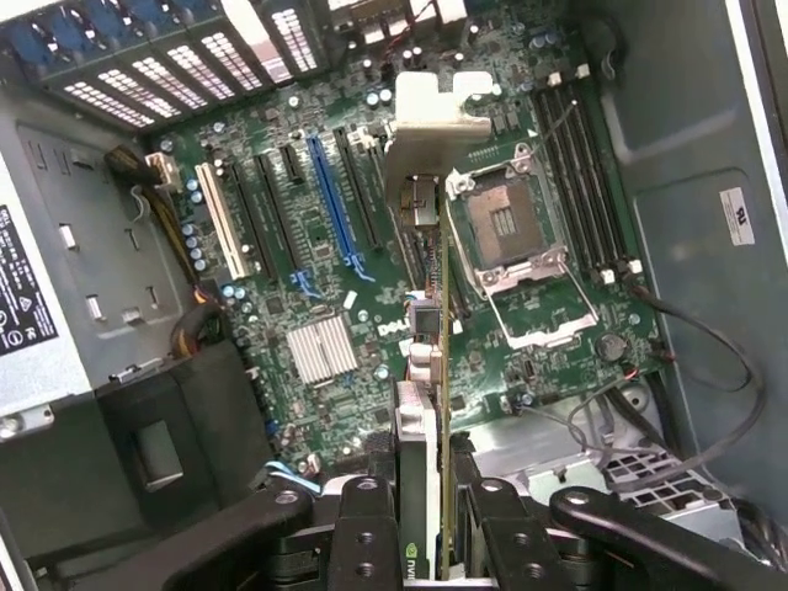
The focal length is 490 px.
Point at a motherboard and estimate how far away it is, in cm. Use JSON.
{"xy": [318, 270], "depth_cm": 36.4}
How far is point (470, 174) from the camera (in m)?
0.353
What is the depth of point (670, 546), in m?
0.083
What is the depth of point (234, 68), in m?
0.301
